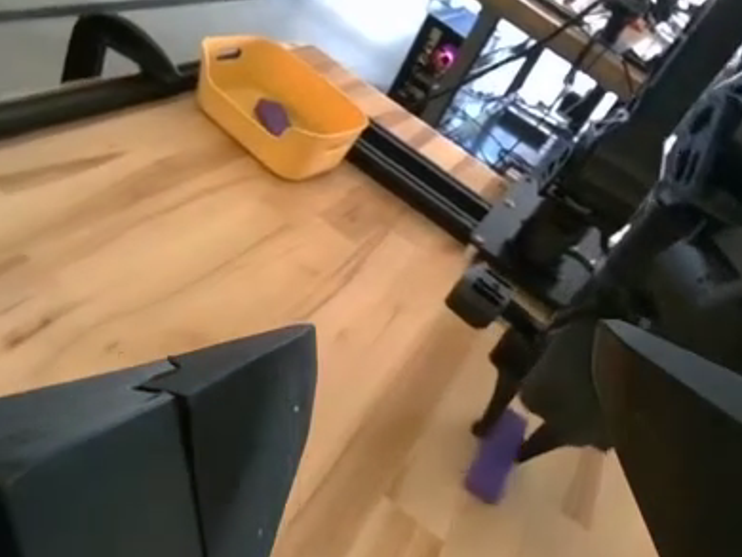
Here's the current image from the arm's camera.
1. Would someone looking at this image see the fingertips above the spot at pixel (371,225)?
no
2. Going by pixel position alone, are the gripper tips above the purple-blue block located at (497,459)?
yes
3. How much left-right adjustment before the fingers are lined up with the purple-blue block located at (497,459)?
2.2 in to the right
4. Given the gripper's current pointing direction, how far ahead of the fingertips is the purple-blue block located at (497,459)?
approx. 9.5 in
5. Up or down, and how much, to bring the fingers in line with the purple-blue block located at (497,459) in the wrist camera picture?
8.6 in down
